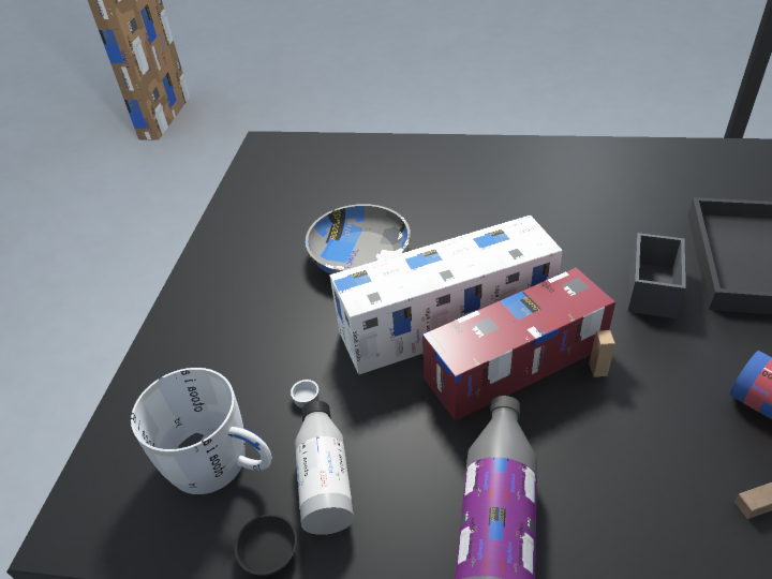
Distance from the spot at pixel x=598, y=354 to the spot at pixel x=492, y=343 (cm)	12.3 cm
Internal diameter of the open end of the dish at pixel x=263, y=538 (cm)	5.4 cm
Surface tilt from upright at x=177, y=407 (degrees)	5°
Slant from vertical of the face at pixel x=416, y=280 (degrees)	90°
